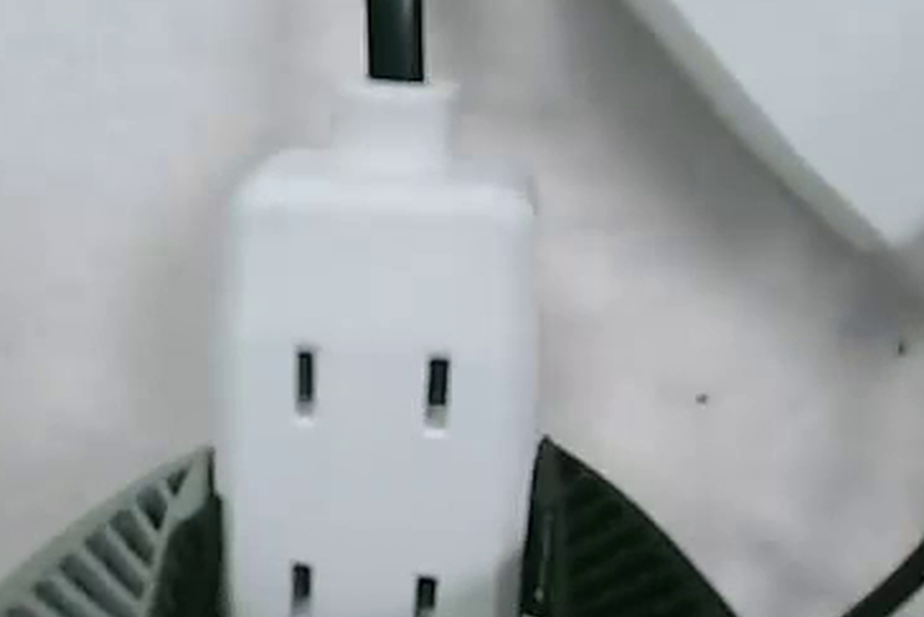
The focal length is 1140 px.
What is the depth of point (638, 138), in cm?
13.3
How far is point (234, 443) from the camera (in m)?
0.107
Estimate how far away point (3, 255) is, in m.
0.154
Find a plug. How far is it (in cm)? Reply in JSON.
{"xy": [376, 366], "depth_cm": 10.2}
